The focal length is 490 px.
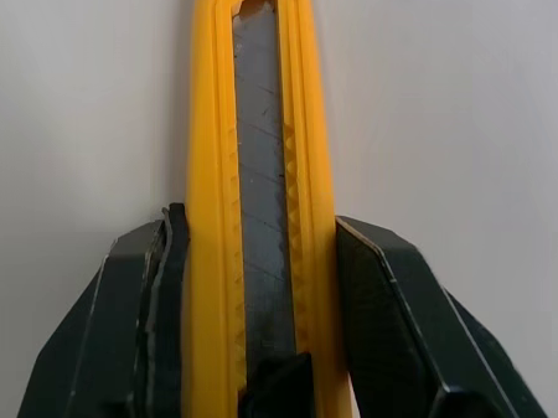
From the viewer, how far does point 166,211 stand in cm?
9.2

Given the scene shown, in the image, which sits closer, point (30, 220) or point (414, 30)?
point (30, 220)

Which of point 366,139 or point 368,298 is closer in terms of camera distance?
point 368,298

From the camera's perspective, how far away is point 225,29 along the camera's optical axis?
10.3 centimetres

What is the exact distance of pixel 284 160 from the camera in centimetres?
9.6

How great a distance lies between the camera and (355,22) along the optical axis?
0.11 meters

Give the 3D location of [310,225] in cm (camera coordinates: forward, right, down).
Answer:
(9.1, 0.6, 0.3)

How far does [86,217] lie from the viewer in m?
0.09

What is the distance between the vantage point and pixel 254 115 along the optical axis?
0.10 m

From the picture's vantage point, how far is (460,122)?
10.6 cm

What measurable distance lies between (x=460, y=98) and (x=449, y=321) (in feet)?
0.20

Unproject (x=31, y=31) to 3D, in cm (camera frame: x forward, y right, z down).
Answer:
(9.9, -5.2, -3.8)

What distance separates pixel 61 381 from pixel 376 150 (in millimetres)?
71

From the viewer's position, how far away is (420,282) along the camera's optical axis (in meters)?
0.07

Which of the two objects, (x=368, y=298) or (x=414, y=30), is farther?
(x=414, y=30)

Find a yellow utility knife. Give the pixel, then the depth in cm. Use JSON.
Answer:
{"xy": [259, 138], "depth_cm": 9.8}

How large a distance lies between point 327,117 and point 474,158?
3.1cm
